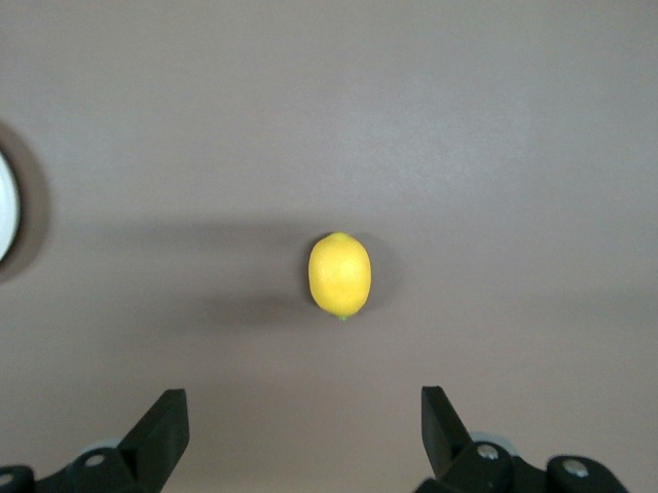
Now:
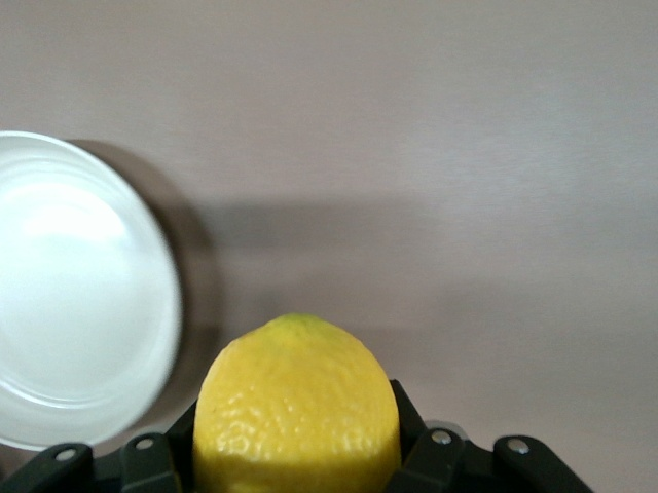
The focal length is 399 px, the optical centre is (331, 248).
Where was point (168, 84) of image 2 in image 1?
[25, 66]
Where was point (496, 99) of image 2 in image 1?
[199, 78]
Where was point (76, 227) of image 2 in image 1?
out of view
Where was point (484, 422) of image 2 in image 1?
[211, 250]
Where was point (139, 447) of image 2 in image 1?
on the gripper
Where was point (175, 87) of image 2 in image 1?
[29, 68]
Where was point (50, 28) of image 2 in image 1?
out of view
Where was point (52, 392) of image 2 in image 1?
out of view
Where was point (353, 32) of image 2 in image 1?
[125, 42]
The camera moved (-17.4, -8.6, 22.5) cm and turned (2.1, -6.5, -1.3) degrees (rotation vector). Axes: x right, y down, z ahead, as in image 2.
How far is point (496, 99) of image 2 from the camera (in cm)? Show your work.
Match in image 1: (199, 78)
Lens distortion: small
Without the rotation = (199, 78) rotated by (-2.1, 6.5, 1.3) degrees = (253, 97)
Disparity in x = 253 - 496 = -243 px
Pixels from centre = 253 - 331 = -78 px
Depth = (focal length × move right - pixels from centre × move ahead) / disparity = (399 × (-17.4) - (-78) × 22.5) / (-243) = (-6942.6 - (-1755)) / (-243) = -5187.6 / (-243) = 21.3 cm
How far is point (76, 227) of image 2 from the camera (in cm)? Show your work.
Match in image 1: out of view, so can't triangulate
Depth by eye ≈ 25.2 cm
